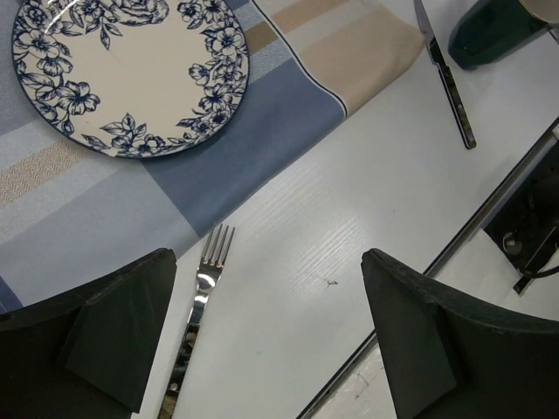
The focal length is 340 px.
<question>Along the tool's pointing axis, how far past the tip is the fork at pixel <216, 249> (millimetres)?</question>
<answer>around 109 millimetres</answer>
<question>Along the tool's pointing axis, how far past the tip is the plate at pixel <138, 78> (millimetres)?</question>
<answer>around 241 millimetres</answer>
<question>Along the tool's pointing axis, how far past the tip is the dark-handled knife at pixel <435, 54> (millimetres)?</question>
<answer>around 370 millimetres</answer>
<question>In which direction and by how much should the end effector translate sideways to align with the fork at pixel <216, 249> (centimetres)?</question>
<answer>6.0 centimetres left</answer>
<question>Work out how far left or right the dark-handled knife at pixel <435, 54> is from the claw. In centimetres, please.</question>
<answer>21.3 centimetres right</answer>
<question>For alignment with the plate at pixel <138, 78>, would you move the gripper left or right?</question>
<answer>left</answer>
